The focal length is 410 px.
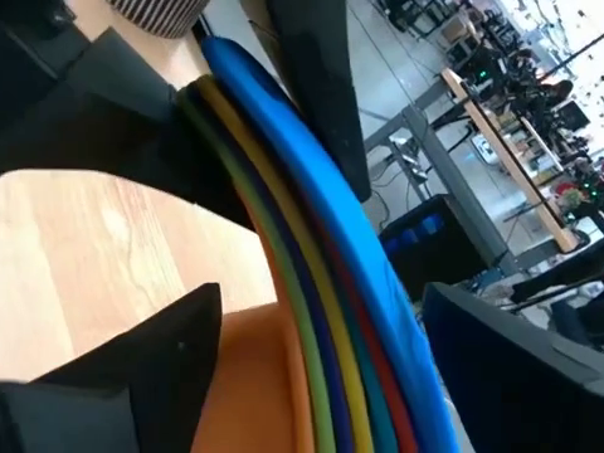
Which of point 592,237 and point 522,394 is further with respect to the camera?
point 592,237

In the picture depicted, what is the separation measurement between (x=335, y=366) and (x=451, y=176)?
2646 millimetres

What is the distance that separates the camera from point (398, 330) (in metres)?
0.075

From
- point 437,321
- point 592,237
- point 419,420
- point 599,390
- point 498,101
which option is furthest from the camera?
point 498,101

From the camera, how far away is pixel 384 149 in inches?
121.07

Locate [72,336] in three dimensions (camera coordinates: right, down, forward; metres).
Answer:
(-0.134, 0.064, 0.228)

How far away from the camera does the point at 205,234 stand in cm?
34.4

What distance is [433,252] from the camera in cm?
243.7

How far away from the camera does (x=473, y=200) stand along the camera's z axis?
2.420 meters

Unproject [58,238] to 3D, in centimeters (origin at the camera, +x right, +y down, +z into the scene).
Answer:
(-15.6, 0.8, 25.0)

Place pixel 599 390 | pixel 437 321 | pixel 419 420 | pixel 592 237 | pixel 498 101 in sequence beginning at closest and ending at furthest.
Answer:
1. pixel 599 390
2. pixel 419 420
3. pixel 437 321
4. pixel 592 237
5. pixel 498 101

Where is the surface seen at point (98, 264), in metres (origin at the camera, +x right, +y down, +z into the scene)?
(-0.135, 0.025, 0.261)

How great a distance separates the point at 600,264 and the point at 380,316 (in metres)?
3.007

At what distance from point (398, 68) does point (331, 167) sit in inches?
161.43

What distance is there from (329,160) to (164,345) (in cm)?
4.6

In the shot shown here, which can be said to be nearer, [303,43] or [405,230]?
[303,43]

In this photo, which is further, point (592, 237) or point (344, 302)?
point (592, 237)

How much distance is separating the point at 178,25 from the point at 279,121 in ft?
1.553

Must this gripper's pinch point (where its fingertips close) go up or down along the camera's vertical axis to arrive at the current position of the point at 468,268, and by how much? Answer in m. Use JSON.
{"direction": "down", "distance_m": 0.215}

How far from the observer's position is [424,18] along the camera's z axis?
4.082m

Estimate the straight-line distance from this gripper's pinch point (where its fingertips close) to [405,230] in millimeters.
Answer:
2551

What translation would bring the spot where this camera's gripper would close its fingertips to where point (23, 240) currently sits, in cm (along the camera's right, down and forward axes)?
(-17.2, -1.0, 12.4)

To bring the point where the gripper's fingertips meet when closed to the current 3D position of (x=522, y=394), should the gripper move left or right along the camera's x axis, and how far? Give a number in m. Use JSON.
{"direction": "right", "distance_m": 0.032}

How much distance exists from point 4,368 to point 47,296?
4.4 centimetres

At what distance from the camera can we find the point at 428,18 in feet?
13.395

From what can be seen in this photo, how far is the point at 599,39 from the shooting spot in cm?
320.6

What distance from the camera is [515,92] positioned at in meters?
2.756
